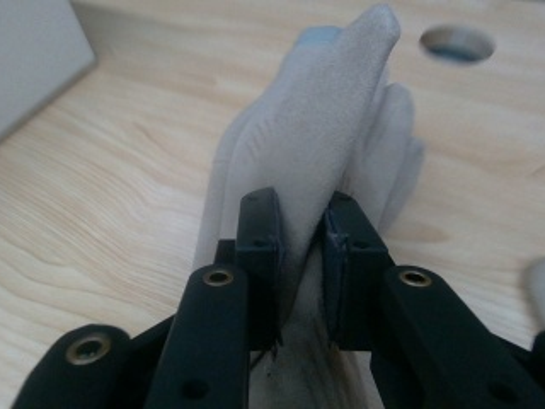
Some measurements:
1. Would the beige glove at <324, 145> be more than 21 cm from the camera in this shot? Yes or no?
no
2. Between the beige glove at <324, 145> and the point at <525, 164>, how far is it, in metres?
Best guess: 0.162 m.
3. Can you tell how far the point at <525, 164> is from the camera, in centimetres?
Maybe 20.4 cm.
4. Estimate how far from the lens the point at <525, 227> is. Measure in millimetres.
It's about 181 mm away.
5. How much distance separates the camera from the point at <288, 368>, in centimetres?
It's roughly 8.7 cm from the lens.
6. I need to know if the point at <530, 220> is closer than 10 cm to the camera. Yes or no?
no
